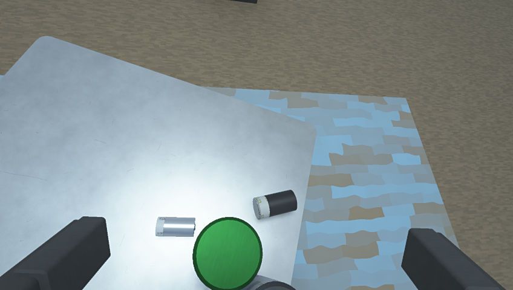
### Align with the can at (227, 254): left or right?
left

### To center the gripper's aim on the can at (227, 254), which vertical direction in the camera picture?
down

### I need to line up with the battery at (175, 226). How far sideways?
left 11.3 cm

### How deep is the battery at (175, 226) relative to the fingertips, in the gripper's pointing direction?
around 22.8 cm

